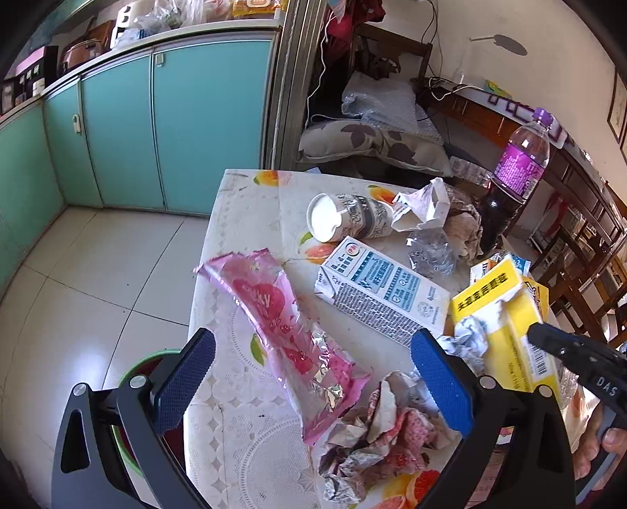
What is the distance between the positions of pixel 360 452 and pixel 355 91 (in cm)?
92.0

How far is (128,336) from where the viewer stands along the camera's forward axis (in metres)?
0.534

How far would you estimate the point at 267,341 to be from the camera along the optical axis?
15.0cm

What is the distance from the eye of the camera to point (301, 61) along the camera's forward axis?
1.165 feet

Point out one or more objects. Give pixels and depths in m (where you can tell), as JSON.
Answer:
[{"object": "pink snack wrapper", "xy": [282, 314], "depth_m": 0.173}, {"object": "green-rimmed bin", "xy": [173, 439]}, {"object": "blue-and-white carton", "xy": [382, 294], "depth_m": 0.176}, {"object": "tipped paper cup", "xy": [345, 218], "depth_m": 0.237}]

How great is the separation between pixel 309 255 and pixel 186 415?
0.606 feet

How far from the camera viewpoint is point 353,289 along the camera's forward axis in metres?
0.181

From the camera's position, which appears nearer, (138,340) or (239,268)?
(239,268)

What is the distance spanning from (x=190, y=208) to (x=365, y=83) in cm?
85.1

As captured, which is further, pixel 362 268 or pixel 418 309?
pixel 362 268

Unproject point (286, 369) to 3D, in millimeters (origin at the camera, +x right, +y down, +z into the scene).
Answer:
(-17, 72, 138)

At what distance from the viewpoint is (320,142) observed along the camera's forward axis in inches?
25.52

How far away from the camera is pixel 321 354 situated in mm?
152

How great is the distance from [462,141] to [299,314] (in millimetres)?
1413

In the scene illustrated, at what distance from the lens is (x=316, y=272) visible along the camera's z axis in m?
0.232

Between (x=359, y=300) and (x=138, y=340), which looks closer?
(x=359, y=300)

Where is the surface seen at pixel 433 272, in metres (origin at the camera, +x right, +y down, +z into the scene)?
(0.140, 0.019, 0.257)

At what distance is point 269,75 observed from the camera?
551 mm
